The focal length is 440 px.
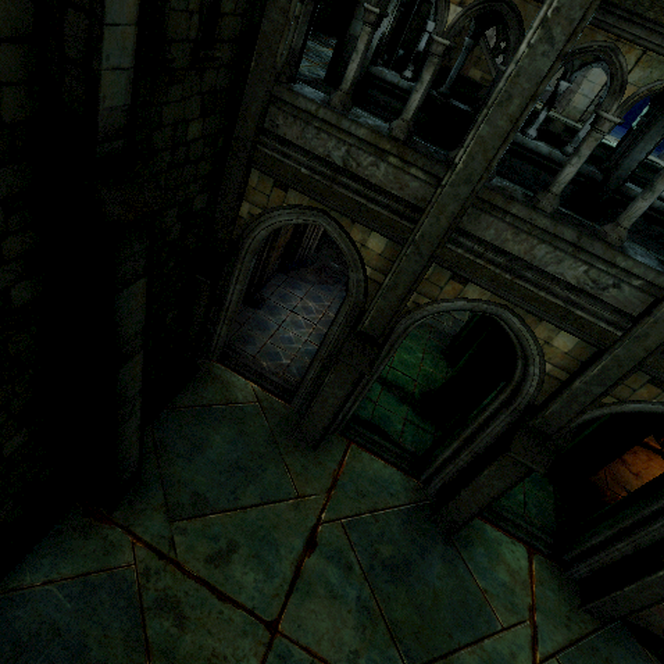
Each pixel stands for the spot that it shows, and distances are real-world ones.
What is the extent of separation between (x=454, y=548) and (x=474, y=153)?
7.29 m

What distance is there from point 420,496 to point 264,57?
8.56 m

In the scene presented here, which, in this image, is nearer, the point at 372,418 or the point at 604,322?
the point at 604,322

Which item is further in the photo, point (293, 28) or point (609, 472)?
point (609, 472)

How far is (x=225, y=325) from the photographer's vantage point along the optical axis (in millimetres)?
9437

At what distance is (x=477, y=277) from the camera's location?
674cm

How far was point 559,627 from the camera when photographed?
8.77 metres

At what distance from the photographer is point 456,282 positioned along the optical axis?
7117 millimetres

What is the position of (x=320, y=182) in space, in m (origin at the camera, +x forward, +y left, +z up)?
(6.68, 0.21, 2.27)

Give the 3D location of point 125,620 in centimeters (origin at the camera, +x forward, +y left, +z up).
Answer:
(602, 288, -398)

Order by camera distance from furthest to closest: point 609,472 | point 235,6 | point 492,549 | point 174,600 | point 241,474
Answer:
point 609,472 → point 492,549 → point 241,474 → point 174,600 → point 235,6

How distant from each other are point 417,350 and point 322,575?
25.1 feet

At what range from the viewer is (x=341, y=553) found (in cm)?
802

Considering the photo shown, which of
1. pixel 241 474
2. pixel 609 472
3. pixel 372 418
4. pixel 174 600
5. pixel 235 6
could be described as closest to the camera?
pixel 235 6

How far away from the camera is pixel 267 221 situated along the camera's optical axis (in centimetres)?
766

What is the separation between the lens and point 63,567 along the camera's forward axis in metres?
6.11

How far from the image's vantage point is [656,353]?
6.48m

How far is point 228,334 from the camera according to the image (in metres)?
9.62

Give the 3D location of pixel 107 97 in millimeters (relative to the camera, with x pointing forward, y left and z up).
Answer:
(3475, 1869, 1944)

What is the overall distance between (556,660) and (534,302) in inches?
253

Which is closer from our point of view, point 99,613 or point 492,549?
point 99,613

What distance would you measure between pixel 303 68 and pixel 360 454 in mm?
10329

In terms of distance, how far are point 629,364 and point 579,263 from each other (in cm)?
164
